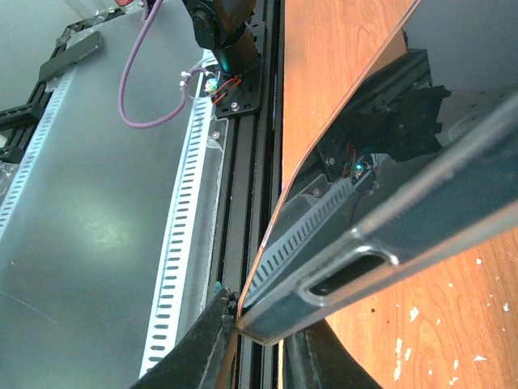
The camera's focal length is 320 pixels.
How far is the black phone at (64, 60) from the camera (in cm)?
75.4
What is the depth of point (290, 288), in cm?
6.1
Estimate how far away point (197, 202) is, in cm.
41.9
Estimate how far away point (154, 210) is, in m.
0.44
